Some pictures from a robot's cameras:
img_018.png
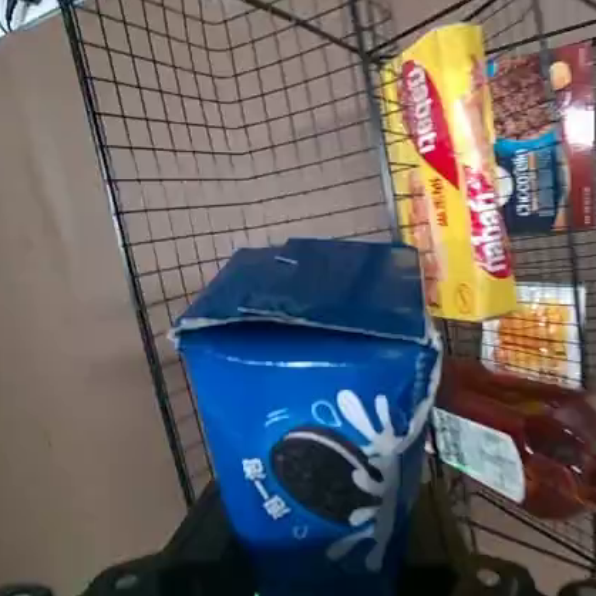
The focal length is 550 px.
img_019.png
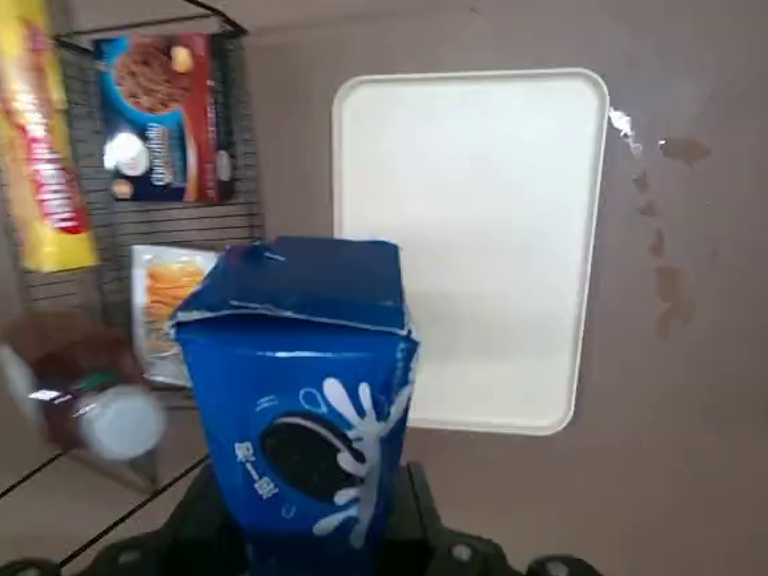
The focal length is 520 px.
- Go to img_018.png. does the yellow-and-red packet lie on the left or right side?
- right
